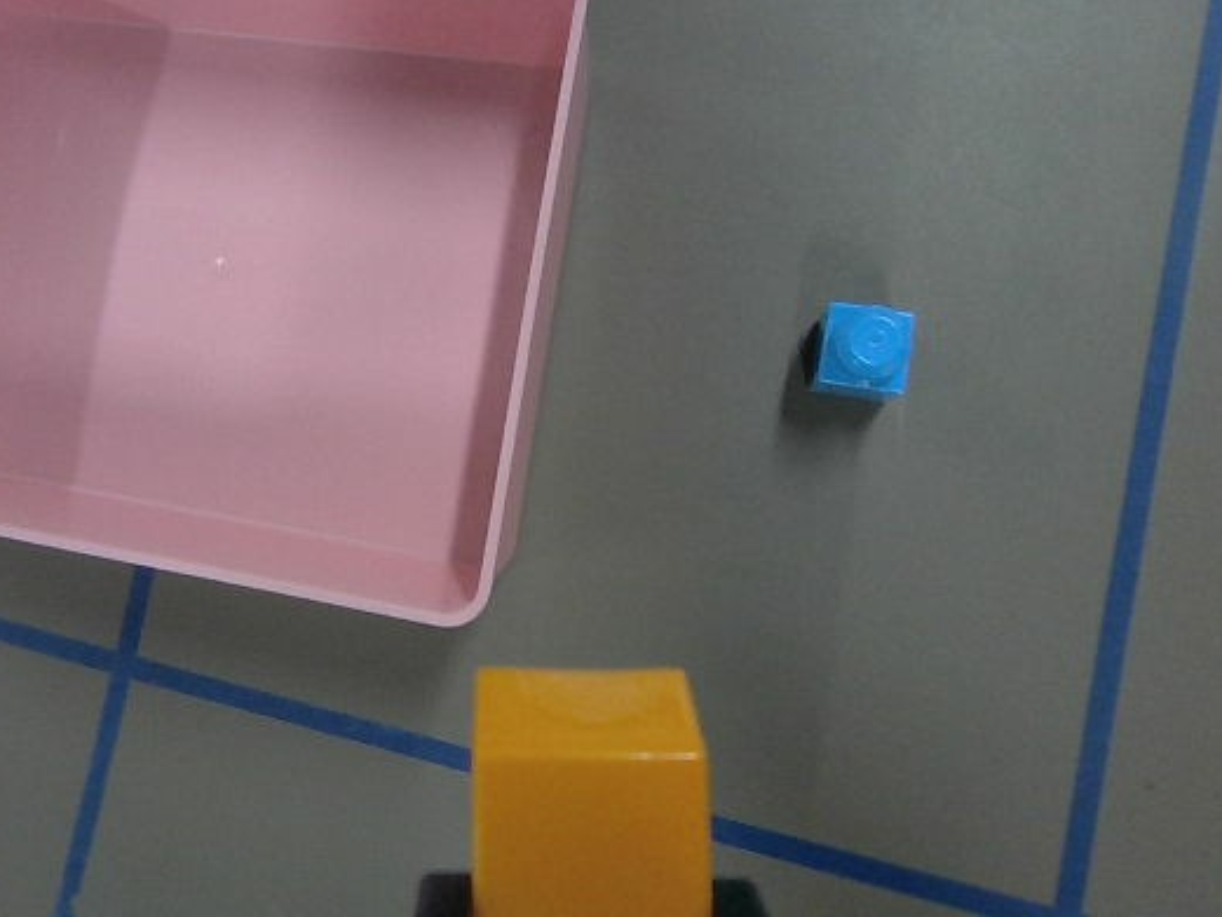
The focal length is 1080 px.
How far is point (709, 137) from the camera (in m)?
0.466
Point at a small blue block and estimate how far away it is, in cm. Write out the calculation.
Location: (864, 355)
Endpoints: (857, 398), (872, 305)
Apparent size = √((872 - 857)² + (398 - 305)²) = 94 px
Real size ≈ 3.7 cm
Depth = focal length · real size / apparent size = 1080 · 3.7 / 94 = 42.5 cm
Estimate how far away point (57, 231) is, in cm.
51.3
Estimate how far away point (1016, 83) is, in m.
0.447
